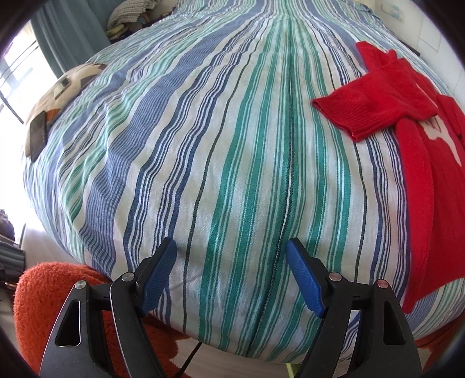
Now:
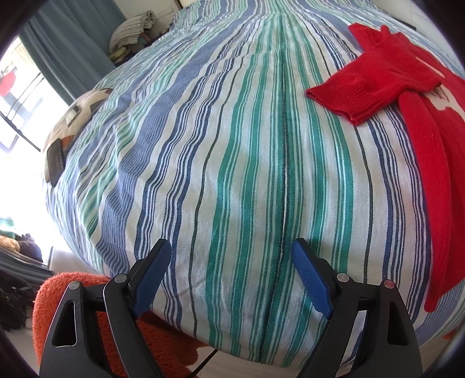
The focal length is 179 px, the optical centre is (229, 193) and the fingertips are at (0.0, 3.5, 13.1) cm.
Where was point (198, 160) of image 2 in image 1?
[201, 152]
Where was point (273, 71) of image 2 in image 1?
[280, 74]
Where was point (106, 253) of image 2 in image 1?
[90, 241]
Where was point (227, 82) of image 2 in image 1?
[234, 76]
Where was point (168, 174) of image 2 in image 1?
[167, 162]
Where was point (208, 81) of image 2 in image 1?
[213, 72]
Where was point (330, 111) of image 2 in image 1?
[333, 124]
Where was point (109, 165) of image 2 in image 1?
[97, 145]
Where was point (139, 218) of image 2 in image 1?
[132, 206]
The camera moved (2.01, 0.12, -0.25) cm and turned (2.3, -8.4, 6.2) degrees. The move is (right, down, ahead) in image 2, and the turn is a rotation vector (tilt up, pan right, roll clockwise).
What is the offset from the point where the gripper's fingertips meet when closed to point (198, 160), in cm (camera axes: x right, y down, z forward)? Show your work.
Match in image 1: (201, 152)
Lens distortion: small
With the camera's turn undone = (201, 152) rotated by (-2.3, 8.4, -6.2) degrees = (224, 162)
Parallax in x = 224 - 198 = 26 px
Pixels from centre = 224 - 229 = -5 px
Depth = (focal length * move right - pixels from centre * move ahead) / parallax = (179 * 2.01 - (-5) * (-0.25)) / 26 = (359.79 - 1.25) / 26 = 358.54 / 26 = 13.8 cm
Right of the camera = (x - centre x) * depth / focal length = (198 - 229) * 13.8 / 179 = -2.4 cm
Down from the camera = (y - centre y) * depth / focal length = (160 - 193) * 13.8 / 179 = -2.5 cm
From the fingertips = (right, down, depth) - fingertips = (-2.4, -2.5, 13.8) - (0.0, 3.5, 13.1) = (-2.4, -6.0, 0.7) cm
Is that point where the fingertips would close? no
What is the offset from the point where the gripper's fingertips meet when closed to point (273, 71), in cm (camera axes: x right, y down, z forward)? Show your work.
Match in image 1: (280, 74)
Lens distortion: large, but it mostly cancels out here
With the camera's turn undone = (280, 74) rotated by (-2.3, 8.4, -6.2) degrees = (295, 72)
Parallax in x = 295 - 273 = 22 px
Pixels from centre = 295 - 229 = 66 px
Depth = (focal length * move right - pixels from centre * move ahead) / parallax = (179 * 2.01 - 66 * (-0.25)) / 22 = (359.79 - (-16.5)) / 22 = 376.29 / 22 = 17.1 cm
Right of the camera ≈ 5.2 cm
Down from the camera ≈ -14.3 cm
From the fingertips = (right, down, depth) - fingertips = (5.2, -14.3, 17.1) - (0.0, 3.5, 13.1) = (5.2, -17.8, 4.0) cm
Is that point where the fingertips would close? no
